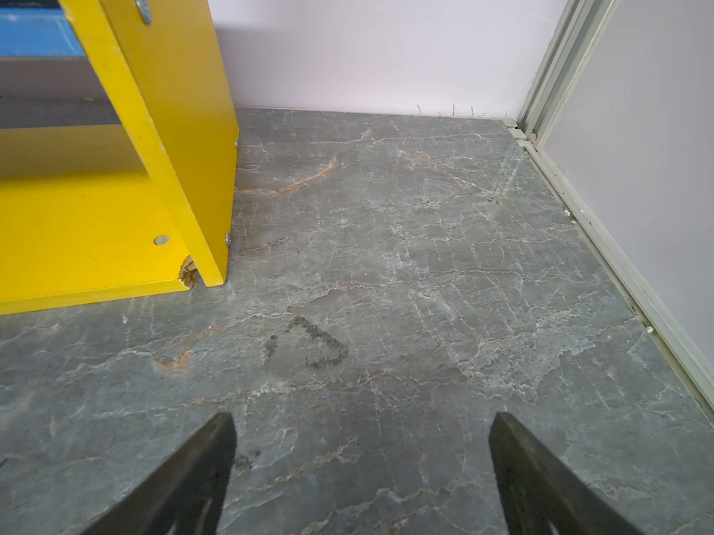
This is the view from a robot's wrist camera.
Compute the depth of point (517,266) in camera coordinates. approx. 23.6 cm
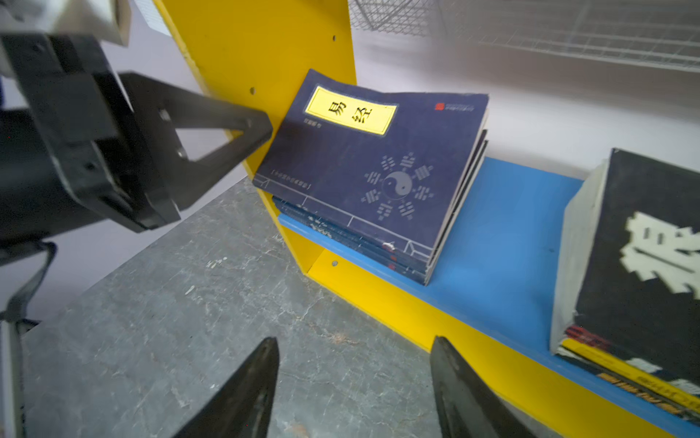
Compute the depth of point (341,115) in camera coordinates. approx. 25.0 cm
